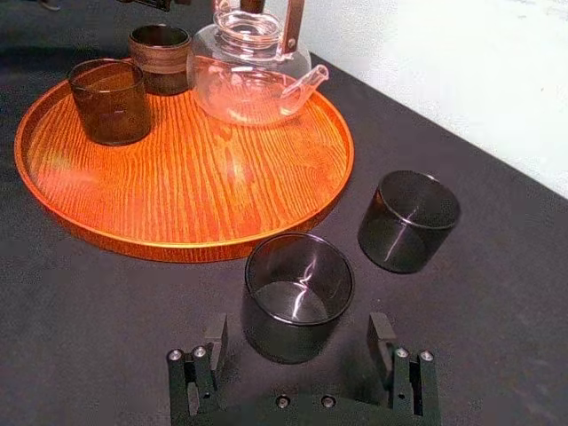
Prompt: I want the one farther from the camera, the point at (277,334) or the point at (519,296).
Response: the point at (519,296)

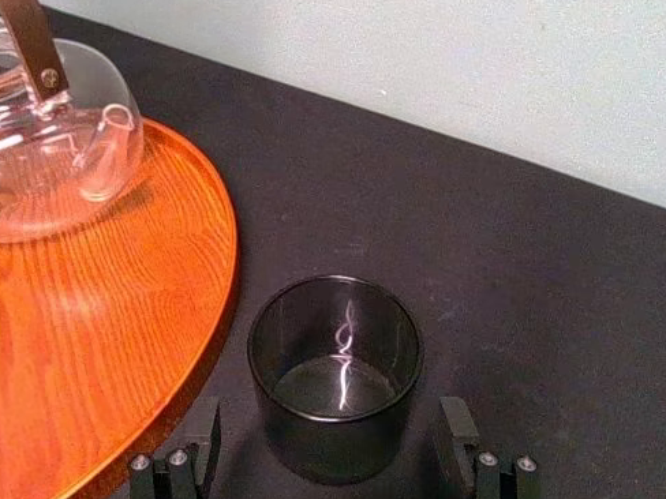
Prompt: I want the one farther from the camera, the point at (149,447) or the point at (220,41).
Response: the point at (220,41)

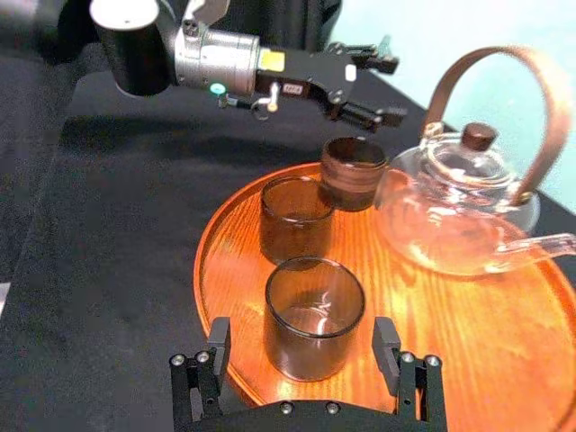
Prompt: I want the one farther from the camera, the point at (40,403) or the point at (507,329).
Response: the point at (507,329)

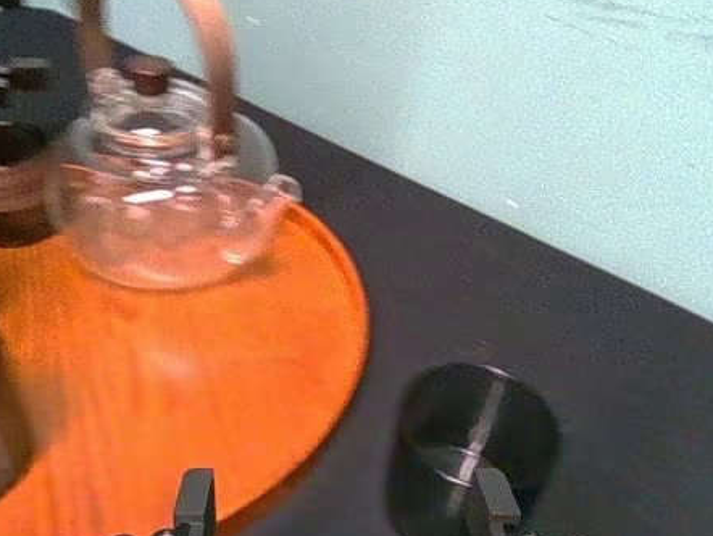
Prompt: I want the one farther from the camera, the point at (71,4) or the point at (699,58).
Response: the point at (71,4)

